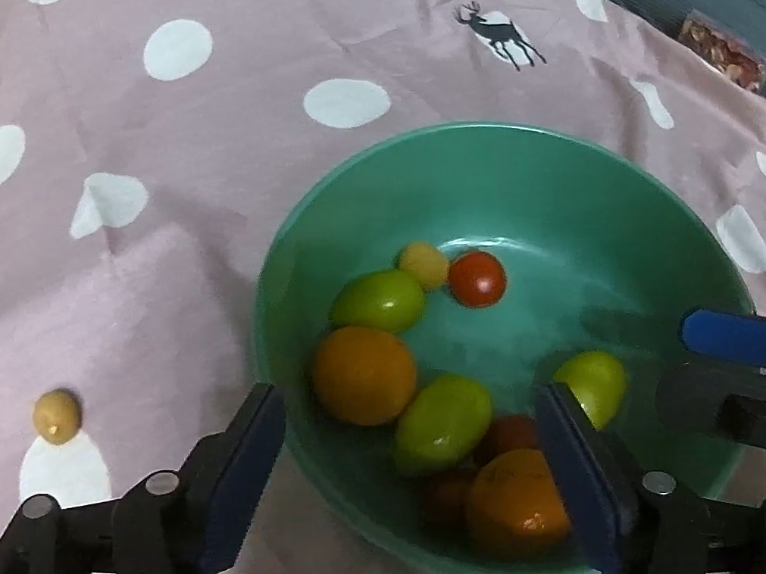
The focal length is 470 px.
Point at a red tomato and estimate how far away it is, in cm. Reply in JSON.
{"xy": [478, 275], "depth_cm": 23.9}
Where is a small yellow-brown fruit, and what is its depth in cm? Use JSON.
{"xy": [423, 261], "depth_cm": 24.4}
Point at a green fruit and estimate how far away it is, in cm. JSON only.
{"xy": [448, 415], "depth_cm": 18.4}
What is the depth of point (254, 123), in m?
0.333
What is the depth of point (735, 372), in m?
0.099
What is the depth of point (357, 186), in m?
0.214
